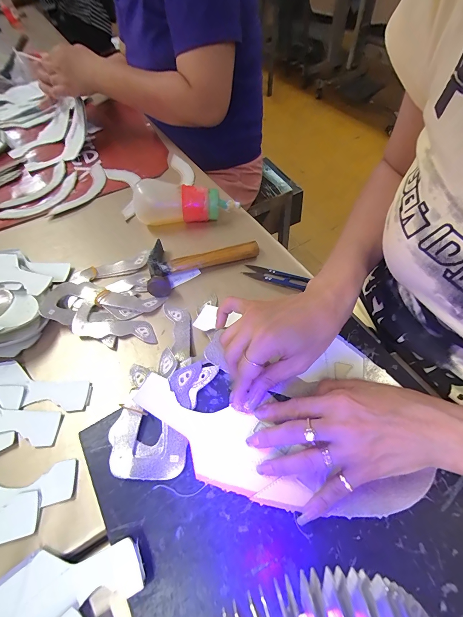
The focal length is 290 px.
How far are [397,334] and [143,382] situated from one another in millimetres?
267

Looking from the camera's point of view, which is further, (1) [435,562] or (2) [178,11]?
(2) [178,11]

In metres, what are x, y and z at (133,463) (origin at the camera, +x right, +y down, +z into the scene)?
(-0.086, 0.137, 0.258)

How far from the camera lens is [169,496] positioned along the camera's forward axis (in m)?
0.25

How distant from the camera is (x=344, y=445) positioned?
0.22 meters

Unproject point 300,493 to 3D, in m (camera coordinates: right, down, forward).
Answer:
(0.057, 0.151, 0.238)

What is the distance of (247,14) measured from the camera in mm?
517

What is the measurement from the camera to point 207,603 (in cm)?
20.8

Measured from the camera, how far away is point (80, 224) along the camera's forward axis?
1.613 ft

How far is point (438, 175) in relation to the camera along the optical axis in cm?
18.4

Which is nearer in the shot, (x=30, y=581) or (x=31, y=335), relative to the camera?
(x=30, y=581)

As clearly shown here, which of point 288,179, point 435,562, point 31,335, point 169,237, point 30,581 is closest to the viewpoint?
point 435,562

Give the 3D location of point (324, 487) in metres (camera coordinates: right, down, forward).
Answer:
(0.075, 0.144, 0.235)

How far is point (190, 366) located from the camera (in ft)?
1.00

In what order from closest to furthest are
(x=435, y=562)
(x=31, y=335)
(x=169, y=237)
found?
1. (x=435, y=562)
2. (x=31, y=335)
3. (x=169, y=237)

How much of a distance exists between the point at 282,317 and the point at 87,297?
11.22 inches

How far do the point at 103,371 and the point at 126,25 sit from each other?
0.69 metres

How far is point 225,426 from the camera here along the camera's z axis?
273mm

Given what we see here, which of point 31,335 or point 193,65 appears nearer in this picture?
point 31,335

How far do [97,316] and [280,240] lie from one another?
76.4 centimetres

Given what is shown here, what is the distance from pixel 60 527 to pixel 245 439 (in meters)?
0.18

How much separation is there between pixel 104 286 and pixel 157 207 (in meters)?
0.14

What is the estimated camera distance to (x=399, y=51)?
0.22 m
